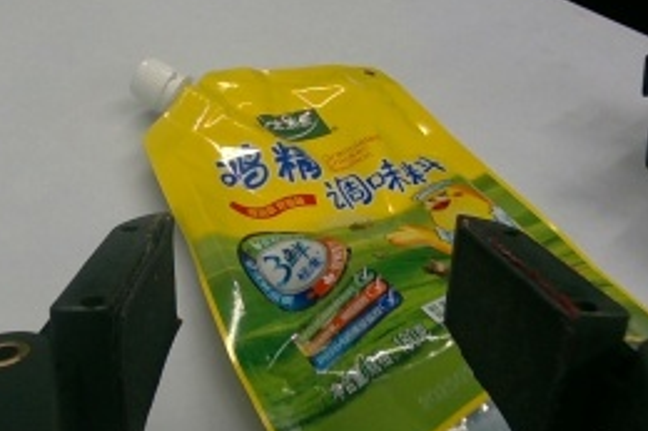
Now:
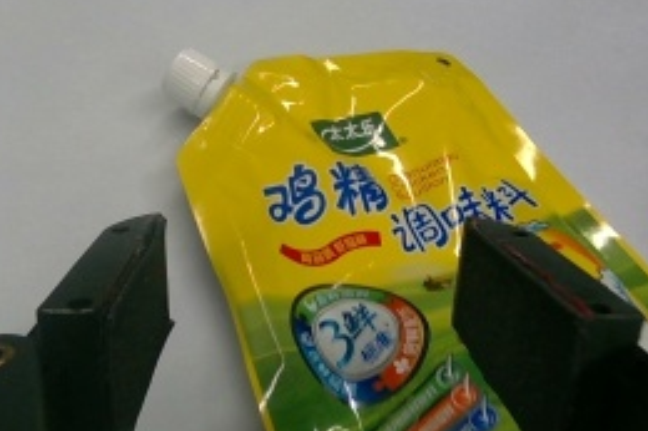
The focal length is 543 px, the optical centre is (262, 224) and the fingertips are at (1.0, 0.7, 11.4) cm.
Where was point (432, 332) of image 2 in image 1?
[353, 253]
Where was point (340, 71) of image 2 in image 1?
[281, 79]
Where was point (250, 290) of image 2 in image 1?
[204, 230]
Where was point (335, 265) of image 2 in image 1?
[277, 218]
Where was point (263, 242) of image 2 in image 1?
[216, 199]
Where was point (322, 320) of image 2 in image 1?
[266, 255]
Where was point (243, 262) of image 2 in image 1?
[199, 213]
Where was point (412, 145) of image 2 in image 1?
[342, 132]
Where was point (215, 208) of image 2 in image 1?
[176, 176]
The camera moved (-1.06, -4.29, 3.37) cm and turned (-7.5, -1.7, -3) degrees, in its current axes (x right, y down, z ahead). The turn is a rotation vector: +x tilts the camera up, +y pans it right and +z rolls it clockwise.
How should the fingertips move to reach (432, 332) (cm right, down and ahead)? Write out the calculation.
Match in image 1: (353, 253)
Lens distortion: small
Corrected for the turn = (353, 253) rotated by (7.5, 1.7, 3) degrees = (370, 187)
Shift in y = 187 − 332 = -145 px
Pixels from centre = 187 − 224 = -37 px
Depth = (focal length × move down − pixels from centre × move ahead) / shift = (543 × (-4.29) − (-37) × 3.37) / (-145) = (-2329.47 − (-124.69)) / (-145) = -2204.78 / (-145) = 15.2 cm
Right of the camera = (x − centre x) × depth / focal length = (432 − 262) × 15.2 / 543 = 4.8 cm
Down from the camera = (y − centre y) × depth / focal length = (332 − 224) × 15.2 / 543 = 3.0 cm
From the fingertips = (right, down, depth) − fingertips = (4.8, 3.0, 15.2) − (1.0, 0.7, 11.4) = (3.8, 2.3, 3.8) cm
Would closing now pinch that exact spot? no
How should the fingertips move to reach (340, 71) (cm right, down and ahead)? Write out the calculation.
Match in image 1: (281, 79)
Lens distortion: small
Corrected for the turn = (281, 79) rotated by (7.5, 1.7, 3) degrees = (308, 1)
Shift in y = 1 − 71 = -70 px
Pixels from centre = 1 − 224 = -223 px
Depth = (focal length × move down − pixels from centre × move ahead) / shift = (543 × (-4.29) − (-223) × 3.37) / (-70) = (-2329.47 − (-751.51)) / (-70) = -1577.96 / (-70) = 22.5 cm
Right of the camera = (x − centre x) × depth / focal length = (340 − 262) × 22.5 / 543 = 3.2 cm
Down from the camera = (y − centre y) × depth / focal length = (71 − 224) × 22.5 / 543 = -6.3 cm
From the fingertips = (right, down, depth) − fingertips = (3.2, -6.3, 22.5) − (1.0, 0.7, 11.4) = (2.2, -7.0, 11.1) cm
Would closing now pinch that exact spot? no
